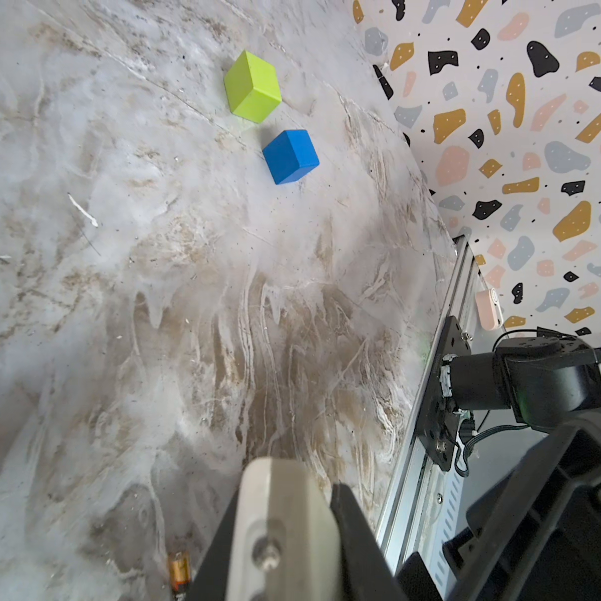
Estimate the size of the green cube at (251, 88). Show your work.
Actual size ≈ 4.4 cm
Edge pixels: (228, 71), (276, 106)
Size in the image = √((276 − 228)² + (106 − 71)²) = 59 px
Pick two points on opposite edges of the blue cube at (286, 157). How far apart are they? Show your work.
Actual size ≈ 4.0 cm
Edge pixels: (268, 165), (313, 146)
Size in the image = √((313 − 268)² + (165 − 146)²) = 49 px
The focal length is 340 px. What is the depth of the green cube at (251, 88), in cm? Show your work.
Distance = focal length × actual size ÷ size in the image = 340 × 4.4 ÷ 59 = 25.4 cm
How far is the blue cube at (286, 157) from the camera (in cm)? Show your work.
Distance = focal length × actual size ÷ size in the image = 340 × 4.0 ÷ 49 = 27.8 cm
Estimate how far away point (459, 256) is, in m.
0.58
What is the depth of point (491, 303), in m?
0.56
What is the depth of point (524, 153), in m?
0.53
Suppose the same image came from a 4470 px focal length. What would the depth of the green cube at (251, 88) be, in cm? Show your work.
Distance = focal length × actual size ÷ size in the image = 4470 × 4.4 ÷ 59 = 333.4 cm
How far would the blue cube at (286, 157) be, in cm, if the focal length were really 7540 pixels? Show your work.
Distance = focal length × actual size ÷ size in the image = 7540 × 4.0 ÷ 49 = 615.5 cm
